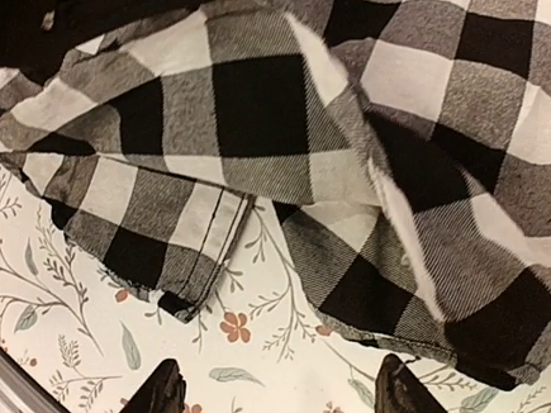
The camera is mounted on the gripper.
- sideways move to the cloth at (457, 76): Right by 8.7 cm
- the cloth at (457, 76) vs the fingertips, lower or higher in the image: Higher
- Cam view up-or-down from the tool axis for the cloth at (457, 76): Up
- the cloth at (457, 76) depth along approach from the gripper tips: 12.6 cm
